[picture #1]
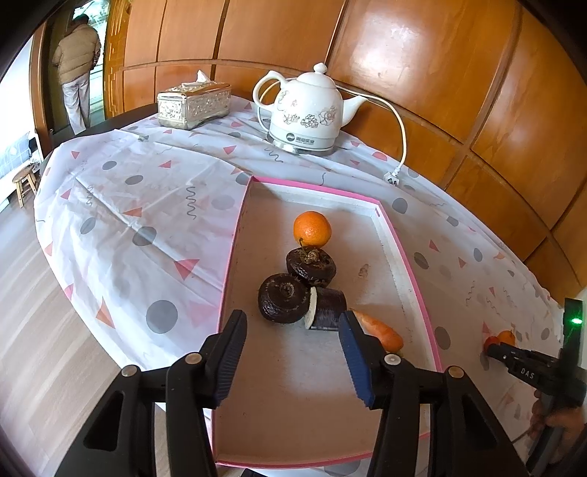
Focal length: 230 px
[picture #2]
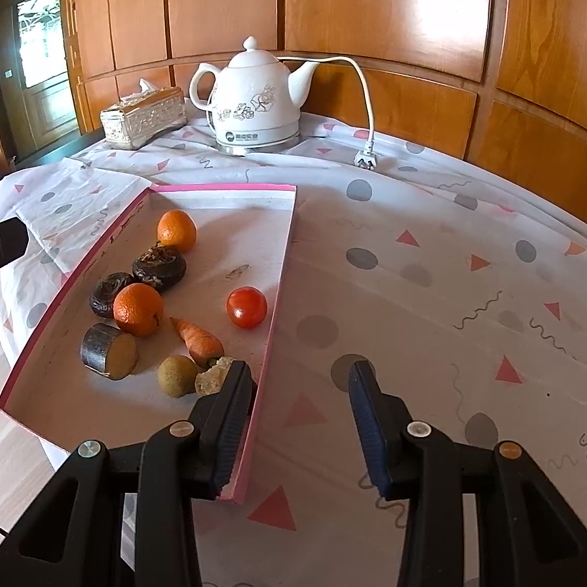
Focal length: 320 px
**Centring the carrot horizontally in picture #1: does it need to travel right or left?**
left

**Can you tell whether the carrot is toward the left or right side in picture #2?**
left

